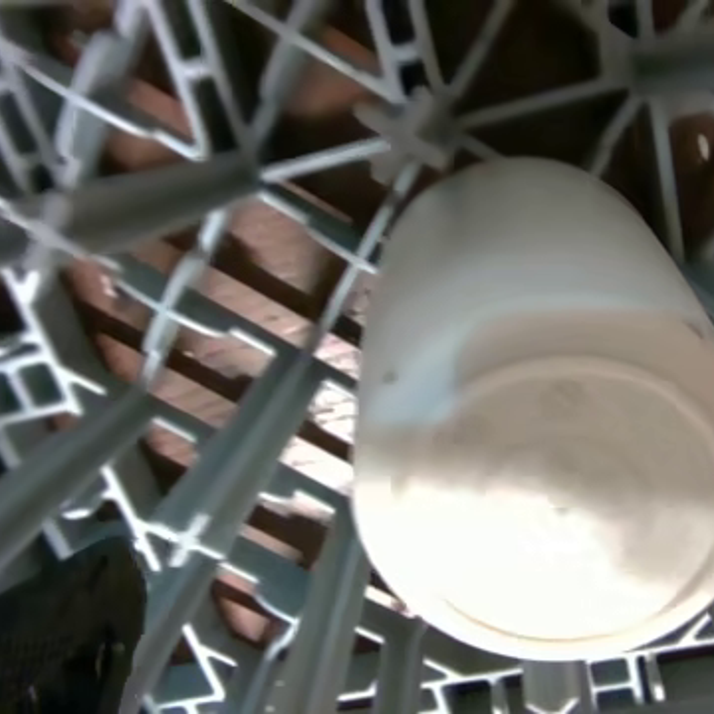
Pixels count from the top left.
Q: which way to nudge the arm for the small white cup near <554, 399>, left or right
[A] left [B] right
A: [B] right
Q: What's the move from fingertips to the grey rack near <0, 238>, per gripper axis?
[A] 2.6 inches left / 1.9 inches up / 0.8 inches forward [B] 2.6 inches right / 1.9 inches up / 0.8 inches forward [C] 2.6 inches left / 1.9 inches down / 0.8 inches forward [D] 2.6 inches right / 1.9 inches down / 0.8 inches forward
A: [A] 2.6 inches left / 1.9 inches up / 0.8 inches forward
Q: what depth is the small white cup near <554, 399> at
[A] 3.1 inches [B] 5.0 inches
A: [A] 3.1 inches
